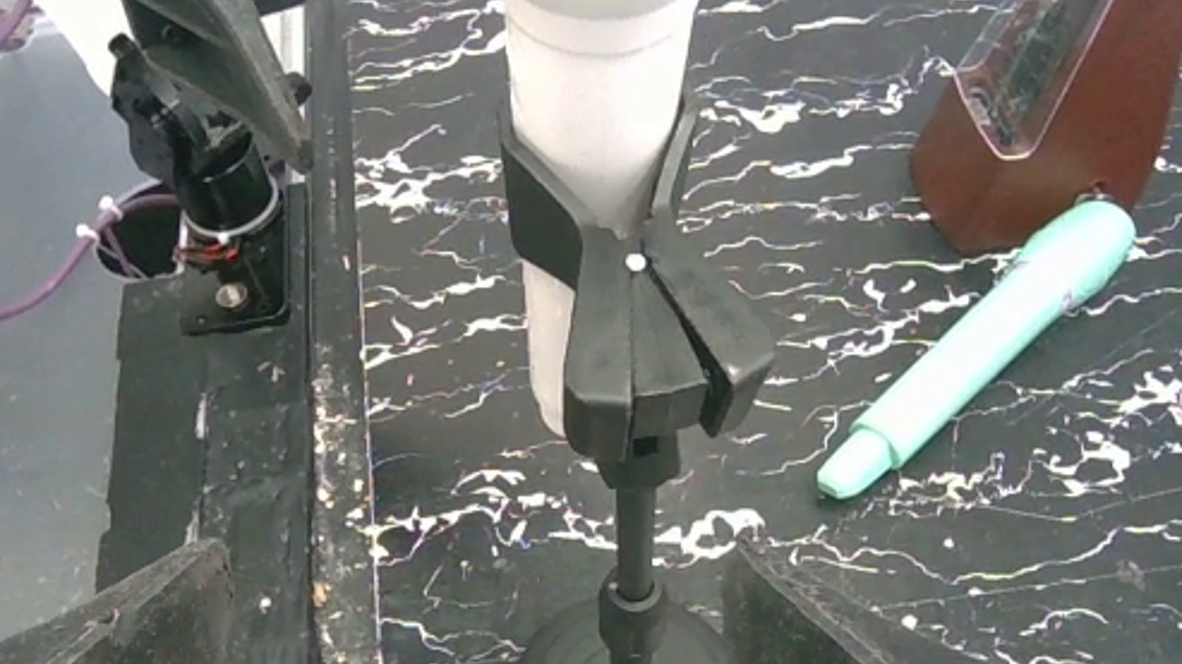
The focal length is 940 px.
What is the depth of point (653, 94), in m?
0.172
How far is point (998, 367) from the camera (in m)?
0.488
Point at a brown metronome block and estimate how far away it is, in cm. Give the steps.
Position in the image: (1051, 113)
Edges: (1000, 7), (1171, 95)
Size in pixels = sqrt((1171 - 1000)^2 + (95 - 7)^2) = 192 px
Actual size ≈ 9.8 cm
Depth = focal length * actual size / size in pixels = 940 * 9.8 / 192 = 48.0 cm
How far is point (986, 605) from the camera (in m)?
0.446
